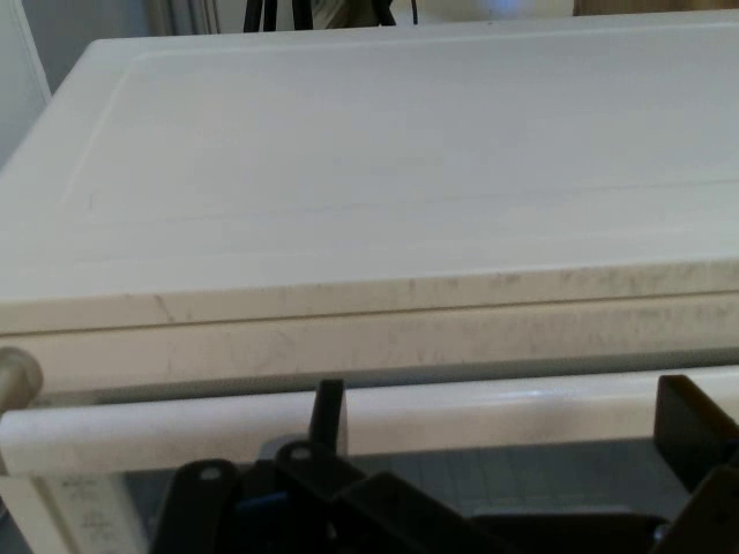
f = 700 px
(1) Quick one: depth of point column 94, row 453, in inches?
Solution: 9.5 in
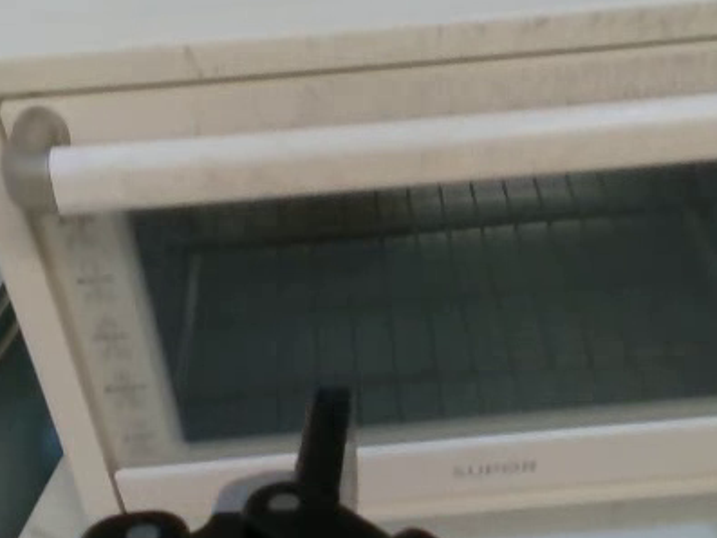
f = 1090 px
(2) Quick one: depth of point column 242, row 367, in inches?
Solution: 23.4 in
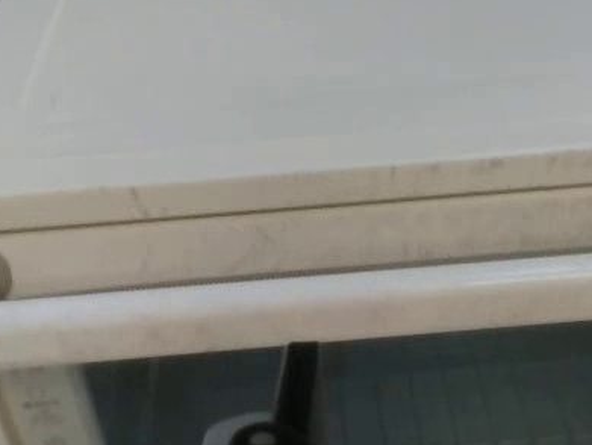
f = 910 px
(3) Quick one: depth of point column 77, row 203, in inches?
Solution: 13.9 in
